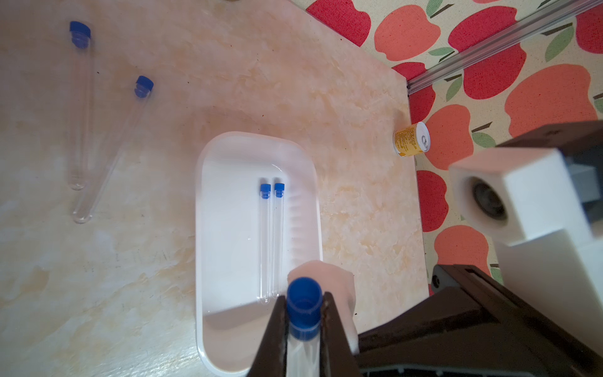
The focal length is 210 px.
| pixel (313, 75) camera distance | 16.8 inches |
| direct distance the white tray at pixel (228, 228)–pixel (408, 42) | 24.6 inches |
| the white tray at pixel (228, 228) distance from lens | 11.4 inches |
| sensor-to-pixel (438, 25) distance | 20.3 inches |
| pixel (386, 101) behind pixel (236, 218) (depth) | 11.3 inches |
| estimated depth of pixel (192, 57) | 11.5 inches |
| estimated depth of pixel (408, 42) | 22.0 inches |
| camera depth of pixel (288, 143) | 11.3 inches |
